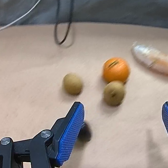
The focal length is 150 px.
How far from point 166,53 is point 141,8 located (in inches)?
4.04

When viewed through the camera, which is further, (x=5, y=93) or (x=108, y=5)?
(x=108, y=5)

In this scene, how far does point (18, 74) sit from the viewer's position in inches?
8.41

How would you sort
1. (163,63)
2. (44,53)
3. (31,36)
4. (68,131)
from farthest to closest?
(31,36) > (44,53) > (163,63) > (68,131)

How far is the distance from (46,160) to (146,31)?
0.950 ft

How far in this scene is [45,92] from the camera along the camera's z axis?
0.196 m

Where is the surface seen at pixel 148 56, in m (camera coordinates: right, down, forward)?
(0.094, -0.040, 0.201)

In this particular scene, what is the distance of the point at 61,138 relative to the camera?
8.2 cm

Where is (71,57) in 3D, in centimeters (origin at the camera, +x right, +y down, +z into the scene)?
(-2.1, -4.0, 22.9)

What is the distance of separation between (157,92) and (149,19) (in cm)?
17.2

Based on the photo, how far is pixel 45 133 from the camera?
0.086m

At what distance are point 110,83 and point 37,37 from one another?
172mm

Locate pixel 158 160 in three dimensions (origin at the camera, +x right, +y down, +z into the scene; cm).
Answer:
(7.6, 9.0, 13.5)

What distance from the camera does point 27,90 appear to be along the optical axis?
198mm

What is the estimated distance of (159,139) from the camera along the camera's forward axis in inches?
5.91

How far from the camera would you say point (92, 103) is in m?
0.186

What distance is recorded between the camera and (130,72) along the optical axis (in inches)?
8.26

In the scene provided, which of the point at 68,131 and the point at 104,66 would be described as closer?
the point at 68,131

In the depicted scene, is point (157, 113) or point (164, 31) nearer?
point (157, 113)

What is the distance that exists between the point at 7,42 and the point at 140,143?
0.280 metres

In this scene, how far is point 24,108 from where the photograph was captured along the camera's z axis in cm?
18.3

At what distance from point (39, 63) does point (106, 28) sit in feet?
0.470

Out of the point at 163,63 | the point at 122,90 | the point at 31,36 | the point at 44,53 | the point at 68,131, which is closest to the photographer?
the point at 68,131
